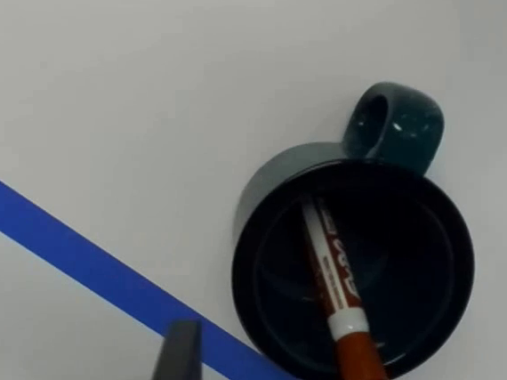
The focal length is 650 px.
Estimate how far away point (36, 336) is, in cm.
36.7
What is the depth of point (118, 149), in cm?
33.6
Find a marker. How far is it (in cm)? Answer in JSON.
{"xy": [358, 359], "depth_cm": 27.6}
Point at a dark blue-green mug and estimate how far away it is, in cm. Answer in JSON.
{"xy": [402, 226], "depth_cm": 31.4}
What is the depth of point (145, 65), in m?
0.32
